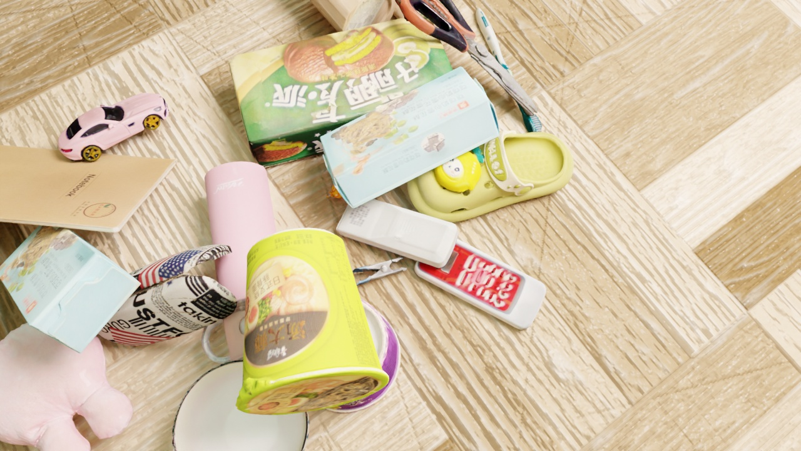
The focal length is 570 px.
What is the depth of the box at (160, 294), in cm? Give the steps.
Edges: (98, 335), (230, 291)
Actual size: about 13.2 cm
Apparent size = sqrt((230 - 98)^2 + (335 - 291)^2) = 139 px
Depth = focal length * actual size / apparent size = 570 * 13.2 / 139 = 54.1 cm
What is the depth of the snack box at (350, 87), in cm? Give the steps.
Edges: (240, 113), (449, 60)
Actual size: about 24.4 cm
Apparent size = sqrt((449 - 240)^2 + (113 - 60)^2) = 216 px
Depth = focal length * actual size / apparent size = 570 * 24.4 / 216 = 64.4 cm
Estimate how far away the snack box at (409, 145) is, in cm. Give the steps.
Edges: (330, 175), (487, 96)
Actual size: about 18.2 cm
Apparent size = sqrt((487 - 330)^2 + (175 - 96)^2) = 176 px
Depth = focal length * actual size / apparent size = 570 * 18.2 / 176 = 58.9 cm
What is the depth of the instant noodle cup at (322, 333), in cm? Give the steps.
Edges: (312, 228), (312, 410)
Actual size: about 14.3 cm
Apparent size = 410 - 228 = 182 px
Depth = focal length * actual size / apparent size = 570 * 14.3 / 182 = 44.8 cm
